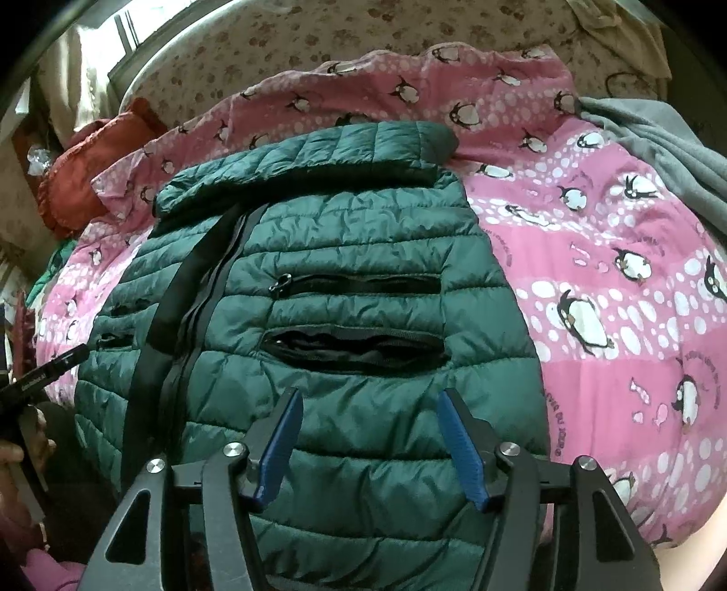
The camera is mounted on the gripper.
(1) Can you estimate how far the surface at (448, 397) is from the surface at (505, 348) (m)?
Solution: 0.047 meters.
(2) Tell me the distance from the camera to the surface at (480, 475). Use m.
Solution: 0.066 meters.
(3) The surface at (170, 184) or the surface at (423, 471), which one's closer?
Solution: The surface at (423, 471).
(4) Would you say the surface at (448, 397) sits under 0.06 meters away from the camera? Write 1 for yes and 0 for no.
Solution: 0
